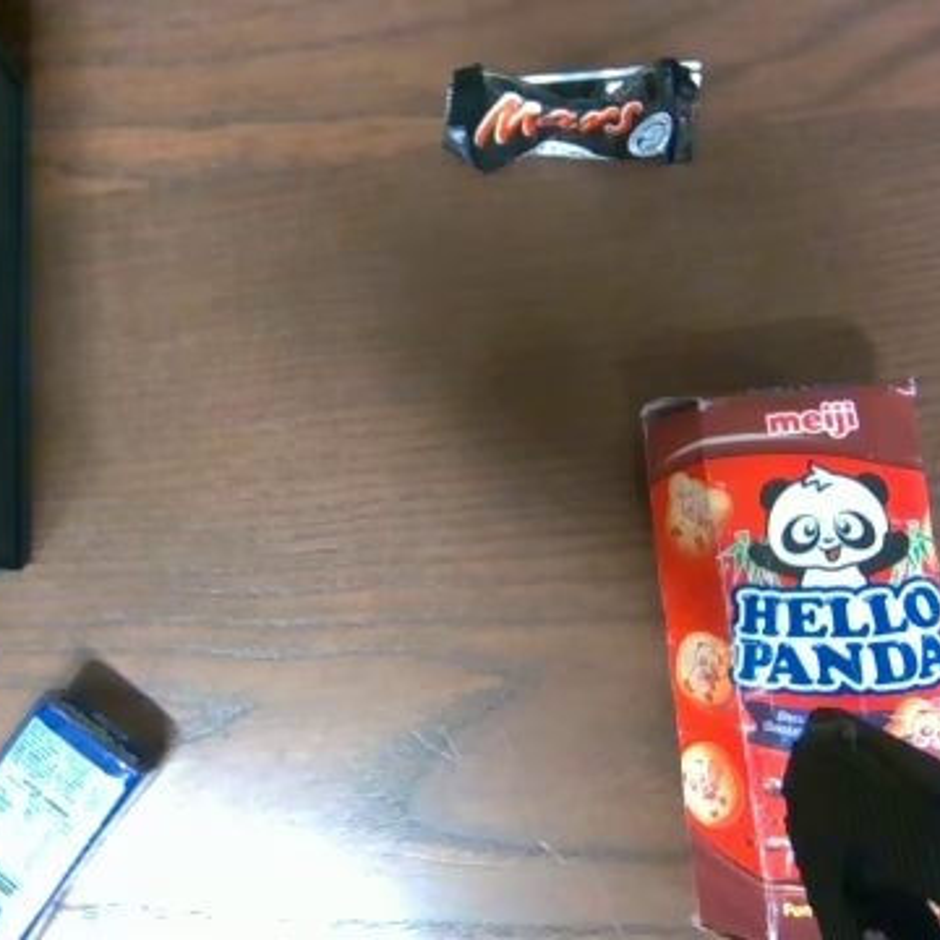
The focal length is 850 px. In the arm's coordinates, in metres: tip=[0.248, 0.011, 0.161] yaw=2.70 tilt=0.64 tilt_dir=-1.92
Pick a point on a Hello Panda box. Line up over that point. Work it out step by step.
Hello Panda box: at (800, 570)
Going straight down, the gripper lands at: (410, 691)
Gap right in the picture ~ 0.103 m
Gap up in the picture ~ 0.034 m
Picture right, in the arm's axes = (cos(yaw), sin(yaw)) = (cos(2.70), sin(2.70)) = (-0.904, 0.427)
Picture up, in the arm's axes = (-sin(yaw), cos(yaw)) = (-0.427, -0.904)
Move = gap right * picture right + gap up * picture up = 0.103 * (-0.904, 0.427) + 0.034 * (-0.427, -0.904) = (-0.108, 0.013) m
Goal = tip + move = (0.248, 0.011) + (-0.108, 0.013) = (0.140, 0.024) m
Distance to move = sqrt((-0.108)**2 + 0.013**2) = 0.109 m
Already lined up (within 0.02 m)? 0.109 >= 0.02, so no
